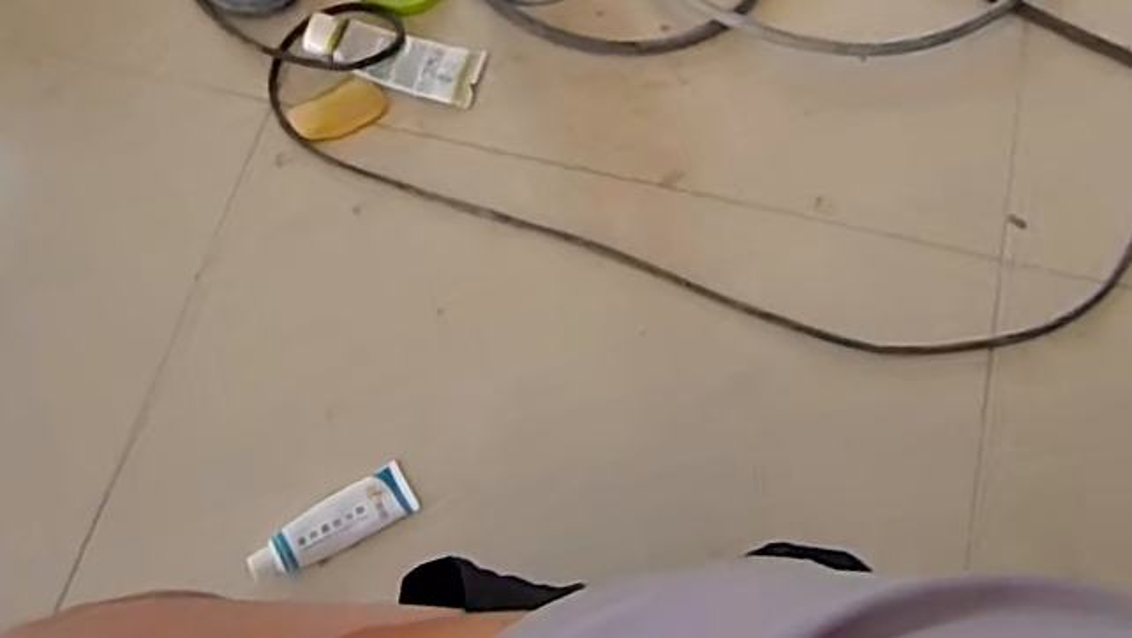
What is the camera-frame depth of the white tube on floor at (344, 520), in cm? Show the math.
Edges: (248, 571), (410, 482)
Actual size across the line of sight ≈ 16.7 cm
Apparent size = √((410 − 248)² + (571 − 482)²) = 185 px
Focal length ≈ 1010 px
Depth = focal length × actual size ÷ apparent size = 1010 × 16.7 ÷ 185 = 91.2 cm
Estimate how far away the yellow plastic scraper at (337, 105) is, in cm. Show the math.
Edges: (297, 133), (382, 90)
Actual size across the line of sight ≈ 10.3 cm
Apparent size = √((382 − 297)² + (133 − 90)²) = 95 px
Depth = focal length × actual size ÷ apparent size = 1010 × 10.3 ÷ 95 = 109.5 cm
